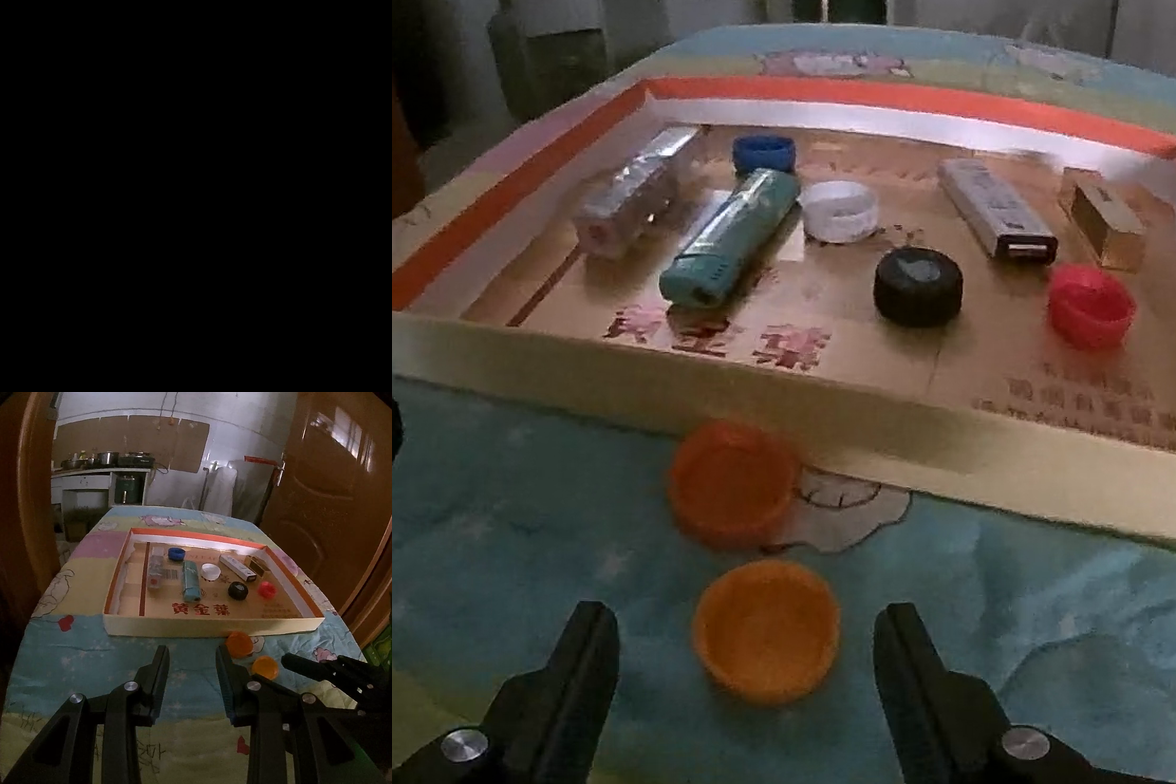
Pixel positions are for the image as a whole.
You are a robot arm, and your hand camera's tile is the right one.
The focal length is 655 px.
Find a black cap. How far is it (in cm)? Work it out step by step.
Location: (916, 289)
Edges: (872, 286), (963, 286)
Size in pixels = 963 - 872 = 91 px
Physical size ~ 2.9 cm
Distance from the camera = focal length * physical size / size in pixels = 655 * 2.9 / 91 = 20.9 cm
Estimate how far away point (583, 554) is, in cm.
16.0
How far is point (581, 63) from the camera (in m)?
1.74
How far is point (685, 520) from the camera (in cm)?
15.4
